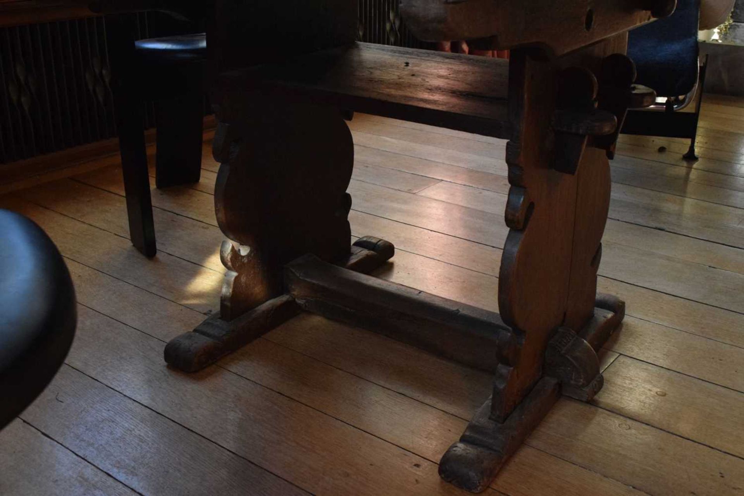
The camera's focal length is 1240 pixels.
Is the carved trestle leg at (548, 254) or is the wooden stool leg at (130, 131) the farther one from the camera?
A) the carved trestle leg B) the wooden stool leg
B
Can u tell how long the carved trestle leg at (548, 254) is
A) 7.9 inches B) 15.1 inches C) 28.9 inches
C
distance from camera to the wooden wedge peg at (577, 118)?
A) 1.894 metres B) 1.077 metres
A
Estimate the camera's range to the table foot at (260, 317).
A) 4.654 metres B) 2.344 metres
B
